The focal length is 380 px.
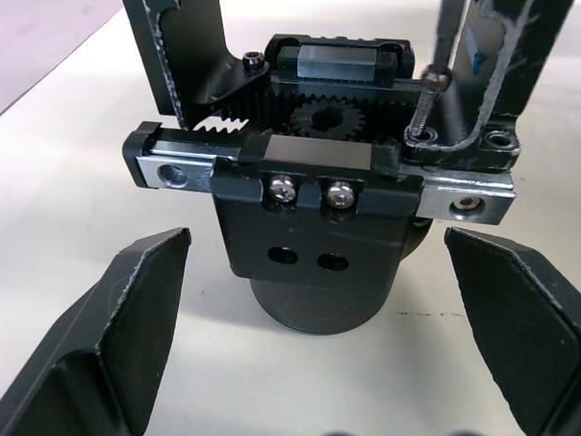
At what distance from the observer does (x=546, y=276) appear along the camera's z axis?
0.069 m

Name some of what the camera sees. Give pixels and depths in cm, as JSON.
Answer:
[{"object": "screw", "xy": [423, 107], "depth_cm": 7.0}]

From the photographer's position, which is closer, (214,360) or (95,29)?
(214,360)

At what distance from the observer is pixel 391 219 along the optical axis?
6.8cm

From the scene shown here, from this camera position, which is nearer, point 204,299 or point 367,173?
point 367,173

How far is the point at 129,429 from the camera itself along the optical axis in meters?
0.066

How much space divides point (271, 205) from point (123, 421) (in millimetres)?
46

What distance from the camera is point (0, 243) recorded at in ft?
0.447

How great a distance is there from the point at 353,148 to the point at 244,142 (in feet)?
0.078

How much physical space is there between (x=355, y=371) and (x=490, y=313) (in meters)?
0.041

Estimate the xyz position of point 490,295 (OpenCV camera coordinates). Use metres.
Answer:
(0.043, 0.017, 0.082)

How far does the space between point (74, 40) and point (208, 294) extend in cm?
22.1

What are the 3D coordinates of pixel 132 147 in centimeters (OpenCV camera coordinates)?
(-3.4, -1.5, 7.9)

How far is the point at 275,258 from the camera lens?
84mm

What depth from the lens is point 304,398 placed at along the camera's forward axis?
3.98 inches

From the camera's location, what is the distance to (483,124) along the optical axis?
0.215 feet

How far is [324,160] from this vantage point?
0.071m

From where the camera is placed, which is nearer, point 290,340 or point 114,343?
point 114,343
